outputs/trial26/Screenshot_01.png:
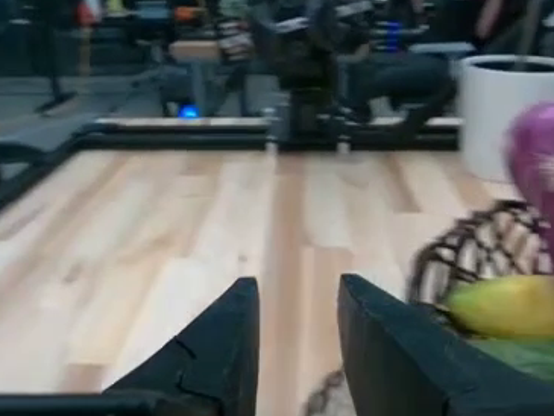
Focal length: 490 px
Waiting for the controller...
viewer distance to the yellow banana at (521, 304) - 24.0 centimetres
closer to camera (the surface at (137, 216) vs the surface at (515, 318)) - the surface at (515, 318)
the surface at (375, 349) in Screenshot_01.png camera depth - 8.3 centimetres
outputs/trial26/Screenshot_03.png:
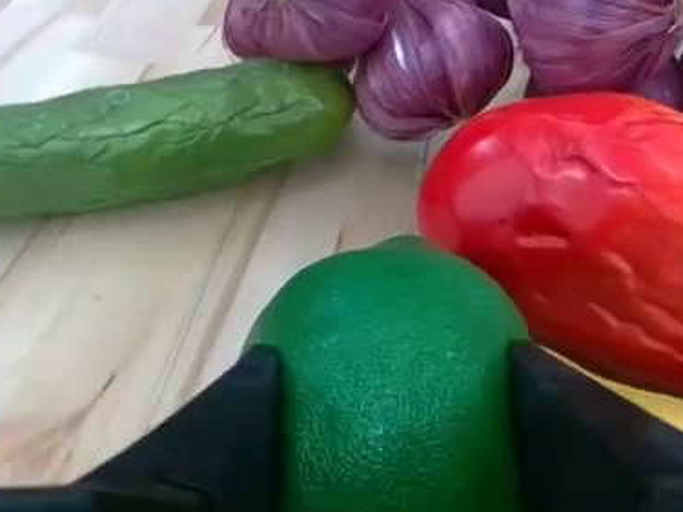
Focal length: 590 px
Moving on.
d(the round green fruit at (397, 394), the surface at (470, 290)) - 2.8 centimetres
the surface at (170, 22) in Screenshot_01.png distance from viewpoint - 394.4 centimetres
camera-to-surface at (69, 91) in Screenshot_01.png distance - 446.2 centimetres
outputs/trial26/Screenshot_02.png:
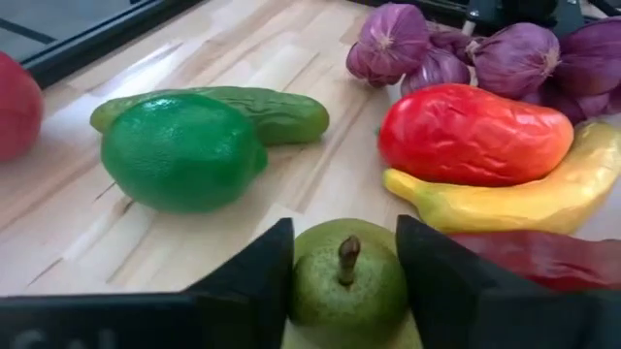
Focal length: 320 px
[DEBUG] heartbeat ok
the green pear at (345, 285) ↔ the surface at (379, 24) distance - 18.6 centimetres
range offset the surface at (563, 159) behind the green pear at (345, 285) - 11.5 centimetres
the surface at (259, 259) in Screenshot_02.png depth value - 7.4 centimetres
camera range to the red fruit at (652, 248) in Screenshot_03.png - 12.8 centimetres
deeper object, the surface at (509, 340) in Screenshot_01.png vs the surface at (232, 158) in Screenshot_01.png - the surface at (232, 158) in Screenshot_01.png
